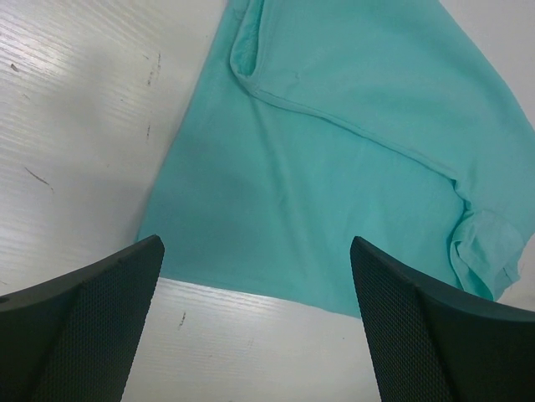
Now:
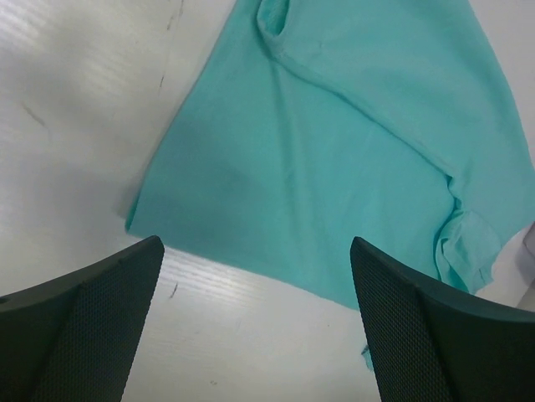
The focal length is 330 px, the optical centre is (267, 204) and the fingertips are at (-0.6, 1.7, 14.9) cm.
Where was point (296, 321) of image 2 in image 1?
[307, 337]
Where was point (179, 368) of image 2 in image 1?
[195, 391]
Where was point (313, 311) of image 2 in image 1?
[323, 326]
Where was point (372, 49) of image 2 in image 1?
[351, 71]
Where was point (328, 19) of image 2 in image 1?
[301, 51]
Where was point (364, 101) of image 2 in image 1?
[350, 120]
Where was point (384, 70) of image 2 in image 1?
[368, 88]
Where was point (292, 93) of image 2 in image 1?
[274, 123]
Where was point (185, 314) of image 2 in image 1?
[196, 340]
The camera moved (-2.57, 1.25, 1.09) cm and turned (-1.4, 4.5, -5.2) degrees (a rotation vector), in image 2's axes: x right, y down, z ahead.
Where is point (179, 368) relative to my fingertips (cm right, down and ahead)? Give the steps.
In image 1: (195, 391)
Lens distortion: small
With the camera's turn undone = (195, 391) rotated by (1.4, -4.5, 5.2) degrees = (152, 376)
Disparity in x = 152 - 179 = -27 px
Pixels from centre = 152 - 267 = -115 px
Depth = (focal length × move right - pixels from centre × move ahead) / disparity = (330 × (-2.57) - (-115) × 1.09) / (-27) = (-848.1 - (-125.35)) / (-27) = -722.75 / (-27) = 26.8 cm
Right of the camera ≈ -7.3 cm
Down from the camera ≈ 13.5 cm
From the fingertips = (right, down, depth) - fingertips = (-7.3, 13.5, 26.8) - (-0.6, 1.7, 14.9) = (-6.7, 11.8, 11.9) cm
If I closed now, would that point be between the fingertips? no
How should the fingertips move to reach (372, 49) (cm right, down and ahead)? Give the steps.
In image 1: (351, 71)
Lens distortion: small
With the camera's turn undone = (351, 71) rotated by (1.4, -4.5, 5.2) degrees = (336, 71)
Disparity in x = 336 - 372 = -36 px
Pixels from centre = 336 - 267 = 69 px
Depth = (focal length × move right - pixels from centre × move ahead) / disparity = (330 × (-2.57) - 69 × 1.09) / (-36) = (-848.1 - 75.21) / (-36) = -923.31 / (-36) = 25.6 cm
Right of the camera = (x - centre x) × depth / focal length = (372 - 267) × 25.6 / 330 = 8.1 cm
Down from the camera = (y - centre y) × depth / focal length = (49 - 204) × 25.6 / 330 = -12.0 cm
From the fingertips = (right, down, depth) - fingertips = (8.1, -12.0, 25.6) - (-0.6, 1.7, 14.9) = (8.7, -13.7, 10.7) cm
If I closed now, would that point be between the fingertips? no
